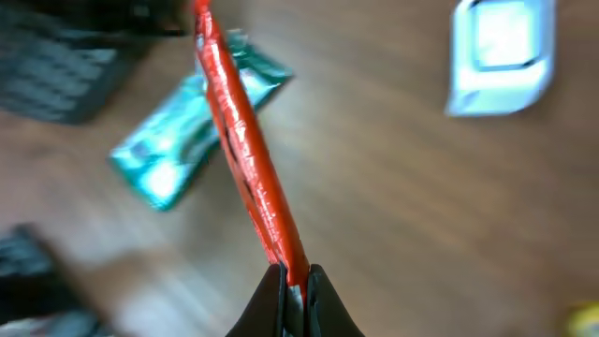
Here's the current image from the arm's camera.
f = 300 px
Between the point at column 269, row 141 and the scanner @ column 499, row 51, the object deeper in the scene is the point at column 269, row 141.
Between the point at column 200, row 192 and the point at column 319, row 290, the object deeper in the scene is the point at column 200, row 192.
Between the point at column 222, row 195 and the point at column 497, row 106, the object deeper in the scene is the point at column 222, row 195.
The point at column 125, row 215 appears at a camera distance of 47.0 centimeters.
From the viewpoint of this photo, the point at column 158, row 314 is 41.5 centimeters away.
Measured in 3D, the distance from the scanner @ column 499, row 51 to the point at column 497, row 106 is 6.5 centimeters.
